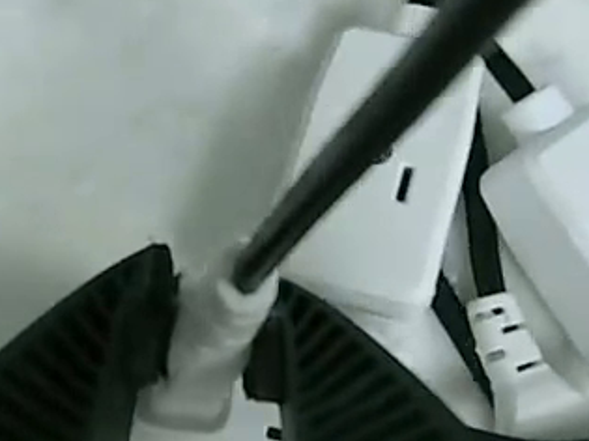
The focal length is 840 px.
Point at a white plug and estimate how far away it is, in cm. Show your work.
Pixel: (195, 384)
Edge pixels: (174, 327), (249, 352)
Span in pixels = sqrt((249 - 174)^2 + (352 - 327)^2) = 79 px
Actual span: about 1.2 cm
Depth = focal length * actual span / span in pixels = 840 * 1.2 / 79 = 12.8 cm
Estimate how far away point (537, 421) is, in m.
0.154
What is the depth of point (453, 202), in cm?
16.0
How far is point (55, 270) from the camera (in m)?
0.155
